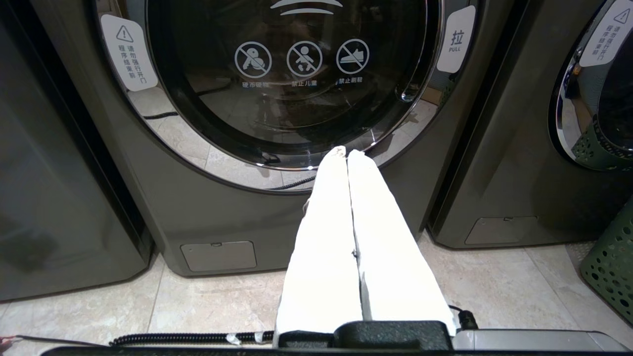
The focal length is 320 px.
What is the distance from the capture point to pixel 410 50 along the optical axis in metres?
0.506

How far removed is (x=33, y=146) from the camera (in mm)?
521

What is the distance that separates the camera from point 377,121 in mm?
575

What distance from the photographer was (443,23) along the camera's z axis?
0.474 m

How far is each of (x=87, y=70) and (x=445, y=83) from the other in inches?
21.19

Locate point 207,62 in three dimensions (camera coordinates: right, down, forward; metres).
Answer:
(-0.156, -0.168, 0.461)

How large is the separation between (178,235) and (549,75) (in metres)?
0.764

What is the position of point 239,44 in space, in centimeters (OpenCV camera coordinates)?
(-10.8, -18.9, 45.1)

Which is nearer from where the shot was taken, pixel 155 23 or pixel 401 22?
pixel 155 23

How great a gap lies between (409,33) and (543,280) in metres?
0.749

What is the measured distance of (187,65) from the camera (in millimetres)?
460

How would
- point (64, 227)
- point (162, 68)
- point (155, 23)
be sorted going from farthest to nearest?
1. point (64, 227)
2. point (162, 68)
3. point (155, 23)

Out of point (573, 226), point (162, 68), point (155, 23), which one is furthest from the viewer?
point (573, 226)

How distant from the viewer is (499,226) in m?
0.824

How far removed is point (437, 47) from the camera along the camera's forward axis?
496 mm

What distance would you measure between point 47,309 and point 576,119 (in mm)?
1193

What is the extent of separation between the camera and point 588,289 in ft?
2.702

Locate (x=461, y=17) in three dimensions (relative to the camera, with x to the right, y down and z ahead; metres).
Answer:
(0.212, -0.239, 0.474)

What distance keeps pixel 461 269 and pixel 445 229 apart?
0.381ft

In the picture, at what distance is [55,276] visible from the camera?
0.726 metres

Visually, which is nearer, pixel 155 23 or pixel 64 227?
pixel 155 23

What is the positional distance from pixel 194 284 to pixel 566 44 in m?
0.895

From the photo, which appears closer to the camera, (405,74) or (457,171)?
(405,74)
